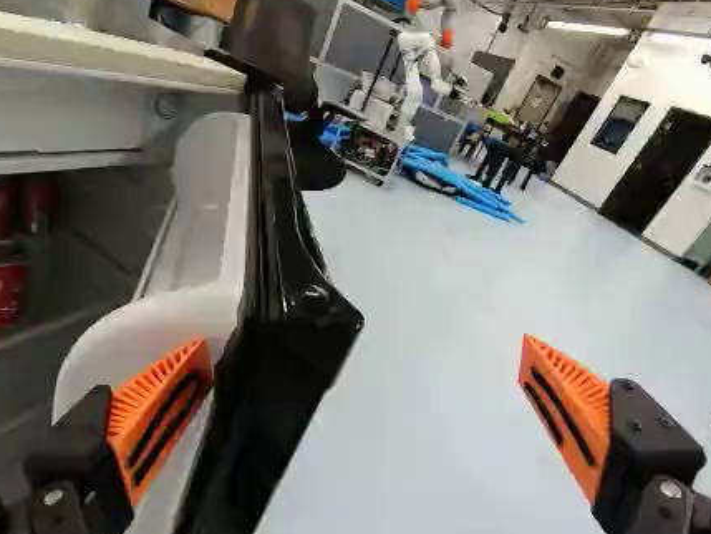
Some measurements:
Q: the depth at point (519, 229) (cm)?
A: 377 cm
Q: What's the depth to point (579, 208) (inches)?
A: 254 in
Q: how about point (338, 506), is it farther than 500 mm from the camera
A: yes
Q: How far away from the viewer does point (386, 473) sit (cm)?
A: 105 cm
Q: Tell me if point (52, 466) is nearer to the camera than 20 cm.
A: yes
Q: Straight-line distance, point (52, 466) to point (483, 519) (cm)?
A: 119 cm
